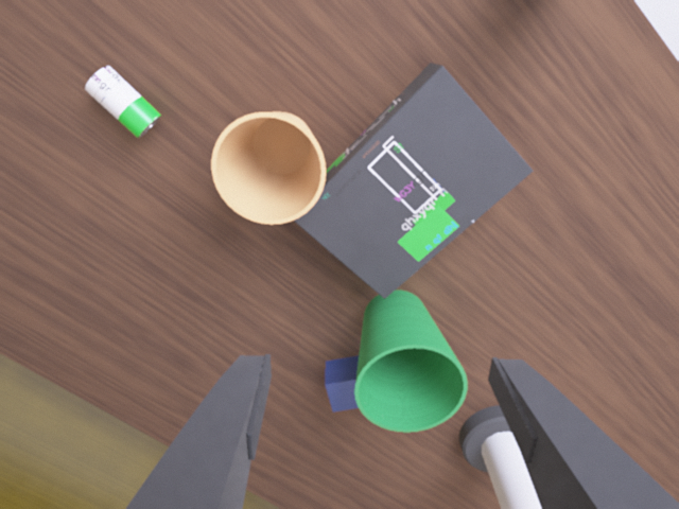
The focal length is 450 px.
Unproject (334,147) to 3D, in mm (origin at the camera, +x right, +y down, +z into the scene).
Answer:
(-4, -92, 387)

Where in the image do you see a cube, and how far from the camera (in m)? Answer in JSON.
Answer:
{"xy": [342, 383], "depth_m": 0.450}

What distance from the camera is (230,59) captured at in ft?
1.168

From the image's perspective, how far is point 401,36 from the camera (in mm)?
350

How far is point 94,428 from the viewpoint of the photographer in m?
0.590

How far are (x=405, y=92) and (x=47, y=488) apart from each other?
22.19 inches

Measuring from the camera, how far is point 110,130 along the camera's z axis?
37.8 cm

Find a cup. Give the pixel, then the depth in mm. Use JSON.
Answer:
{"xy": [268, 167], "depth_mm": 389}

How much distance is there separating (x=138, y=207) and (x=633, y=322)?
50.5 cm

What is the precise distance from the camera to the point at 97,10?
1.116ft

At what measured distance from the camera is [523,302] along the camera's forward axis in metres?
0.455

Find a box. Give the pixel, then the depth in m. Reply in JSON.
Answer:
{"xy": [413, 182], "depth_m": 0.354}

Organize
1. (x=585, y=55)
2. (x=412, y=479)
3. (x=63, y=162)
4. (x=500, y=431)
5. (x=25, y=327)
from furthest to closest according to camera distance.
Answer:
(x=412, y=479) → (x=500, y=431) → (x=25, y=327) → (x=63, y=162) → (x=585, y=55)

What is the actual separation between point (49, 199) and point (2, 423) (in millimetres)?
299

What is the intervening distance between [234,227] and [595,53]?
0.334 meters

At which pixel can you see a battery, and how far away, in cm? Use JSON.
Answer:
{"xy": [122, 101], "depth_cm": 34.5}

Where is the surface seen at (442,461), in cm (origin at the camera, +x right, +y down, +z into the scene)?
(12.7, 25.4, 55.2)

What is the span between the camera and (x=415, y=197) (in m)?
0.359

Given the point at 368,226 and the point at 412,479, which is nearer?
the point at 368,226

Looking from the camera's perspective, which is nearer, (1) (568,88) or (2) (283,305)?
(1) (568,88)

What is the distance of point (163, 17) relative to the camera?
0.343 m
